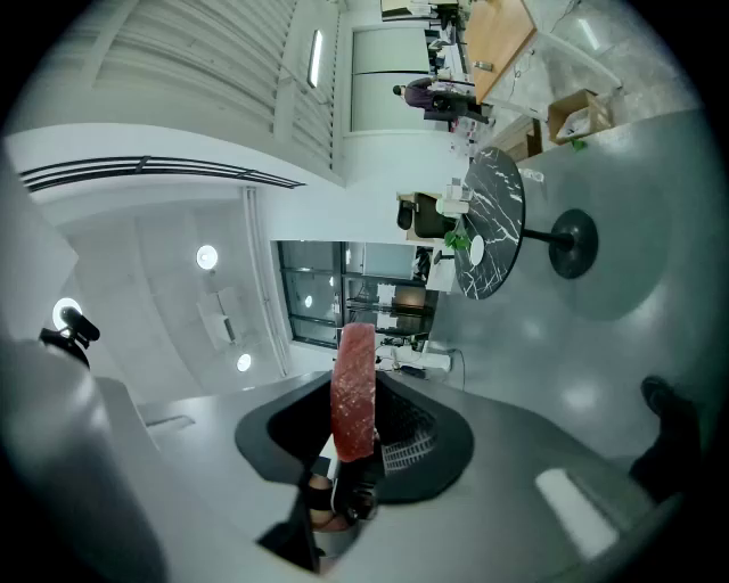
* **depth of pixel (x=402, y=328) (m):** 4.9
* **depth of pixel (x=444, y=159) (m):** 2.8
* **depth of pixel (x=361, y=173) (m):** 3.2
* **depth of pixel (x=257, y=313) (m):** 4.9
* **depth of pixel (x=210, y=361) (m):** 3.5
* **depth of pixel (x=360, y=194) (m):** 3.4
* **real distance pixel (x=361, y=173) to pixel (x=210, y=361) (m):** 5.9
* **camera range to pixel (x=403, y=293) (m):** 4.4
